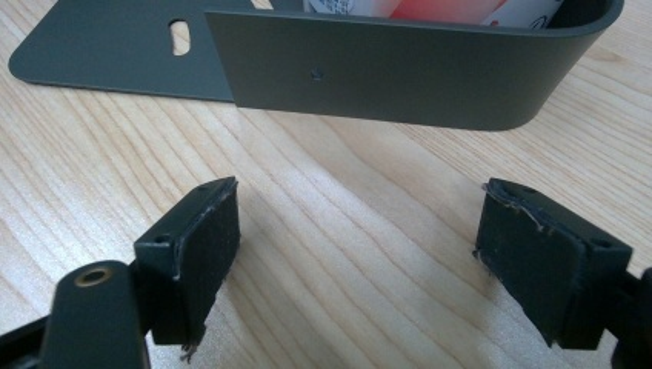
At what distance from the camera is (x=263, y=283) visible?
9.8cm

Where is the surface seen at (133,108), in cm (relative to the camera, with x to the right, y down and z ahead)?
(-7.5, -3.0, 13.0)

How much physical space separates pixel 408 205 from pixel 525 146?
0.051m

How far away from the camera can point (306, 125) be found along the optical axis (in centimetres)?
12.6

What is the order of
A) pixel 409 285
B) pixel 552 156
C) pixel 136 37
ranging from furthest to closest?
pixel 136 37 > pixel 552 156 > pixel 409 285

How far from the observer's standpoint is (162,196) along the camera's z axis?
0.112 meters

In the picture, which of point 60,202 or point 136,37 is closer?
point 60,202

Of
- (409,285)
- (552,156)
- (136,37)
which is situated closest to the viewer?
(409,285)

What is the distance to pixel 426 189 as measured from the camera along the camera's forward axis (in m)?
0.113

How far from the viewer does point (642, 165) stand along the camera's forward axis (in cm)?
11.6

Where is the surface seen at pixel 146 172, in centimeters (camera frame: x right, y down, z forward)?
(-6.2, -0.4, 11.6)

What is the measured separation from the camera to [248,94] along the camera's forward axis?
123 mm

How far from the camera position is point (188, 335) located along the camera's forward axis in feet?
0.199

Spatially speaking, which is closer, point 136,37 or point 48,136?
point 48,136

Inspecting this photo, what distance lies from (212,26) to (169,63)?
0.172ft

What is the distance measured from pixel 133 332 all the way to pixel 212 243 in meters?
0.027

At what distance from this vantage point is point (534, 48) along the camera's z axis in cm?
9.2

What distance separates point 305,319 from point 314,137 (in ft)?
0.204

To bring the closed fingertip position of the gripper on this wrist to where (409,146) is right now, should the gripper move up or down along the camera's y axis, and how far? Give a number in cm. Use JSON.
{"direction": "up", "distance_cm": 2.0}

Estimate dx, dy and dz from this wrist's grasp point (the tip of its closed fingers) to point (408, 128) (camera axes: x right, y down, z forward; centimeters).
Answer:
(2.2, -2.7, 1.2)

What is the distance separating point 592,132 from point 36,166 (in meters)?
0.203

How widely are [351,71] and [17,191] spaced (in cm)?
12.0

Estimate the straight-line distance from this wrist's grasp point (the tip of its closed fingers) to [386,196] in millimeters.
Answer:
12

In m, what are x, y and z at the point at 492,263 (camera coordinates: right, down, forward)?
(0.044, 0.021, 0.088)

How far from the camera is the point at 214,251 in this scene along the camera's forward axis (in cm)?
7.1

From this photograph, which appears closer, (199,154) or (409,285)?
(409,285)

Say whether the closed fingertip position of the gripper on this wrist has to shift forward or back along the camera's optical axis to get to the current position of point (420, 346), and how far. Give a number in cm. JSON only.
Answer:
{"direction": "back", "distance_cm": 2.2}
